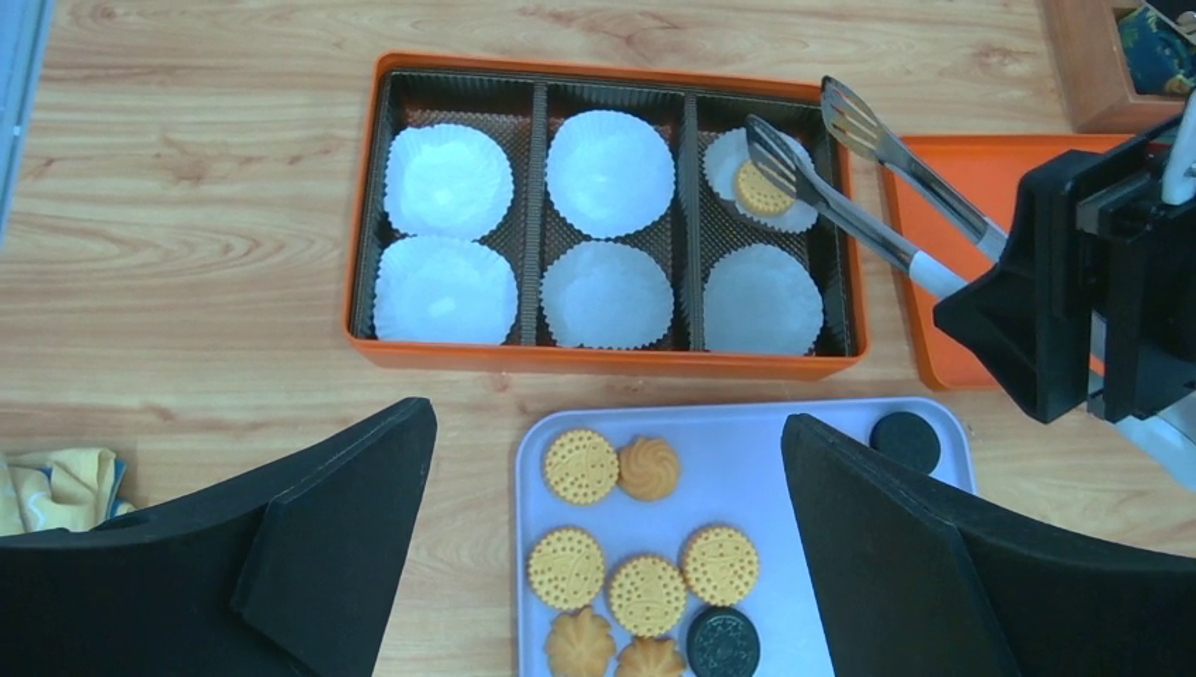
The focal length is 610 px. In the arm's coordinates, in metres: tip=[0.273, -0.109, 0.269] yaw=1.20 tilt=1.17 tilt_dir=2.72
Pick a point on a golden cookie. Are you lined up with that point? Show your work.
Golden cookie: at (578, 459)
Where the gripper would land, going straight down: (568, 487)
Gap right in the picture ≈ 0.006 m
Gap up in the picture ≈ 0.017 m
Picture right, in the arm's axes = (cos(yaw), sin(yaw)) = (cos(1.20), sin(1.20)) = (0.362, 0.932)
Picture up, in the arm's axes = (-sin(yaw), cos(yaw)) = (-0.932, 0.362)
Move = gap right * picture right + gap up * picture up = 0.006 * (0.362, 0.932) + 0.017 * (-0.932, 0.362) = (-0.014, 0.012) m
Goal = tip + move = (0.273, -0.109) + (-0.014, 0.012) = (0.259, -0.097) m
Length of the move = sqrt((-0.014)^2 + 0.012^2) = 0.018 m
Lined up (within 0.02 m)? 0.018 < 0.02, so yes
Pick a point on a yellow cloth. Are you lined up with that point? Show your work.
Yellow cloth: at (59, 499)
Where the gripper would land, going straight down: (568, 487)
Gap right in the picture ≈ -0.279 m
Gap up in the picture ≈ -0.015 m
Picture right, in the arm's axes = (cos(yaw), sin(yaw)) = (cos(1.20), sin(1.20)) = (0.362, 0.932)
Picture up, in the arm's axes = (-sin(yaw), cos(yaw)) = (-0.932, 0.362)
Move = gap right * picture right + gap up * picture up = -0.279 * (0.362, 0.932) + (-0.015) * (-0.932, 0.362) = (-0.087, -0.265) m
Goal = tip + move = (0.273, -0.109) + (-0.087, -0.265) = (0.186, -0.374) m
Length of the move = sqrt((-0.087)^2 + (-0.265)^2) = 0.279 m
Lined up (within 0.02 m)? 0.279 >= 0.02, so no
